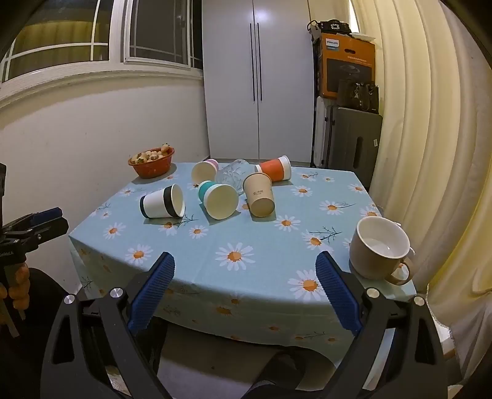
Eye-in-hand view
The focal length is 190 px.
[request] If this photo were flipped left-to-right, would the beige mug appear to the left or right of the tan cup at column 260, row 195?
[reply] Left
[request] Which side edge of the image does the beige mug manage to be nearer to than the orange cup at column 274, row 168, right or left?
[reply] Right
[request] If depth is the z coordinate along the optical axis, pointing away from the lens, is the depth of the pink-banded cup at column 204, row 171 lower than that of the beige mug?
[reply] No
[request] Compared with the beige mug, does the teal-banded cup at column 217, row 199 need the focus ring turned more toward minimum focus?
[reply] No
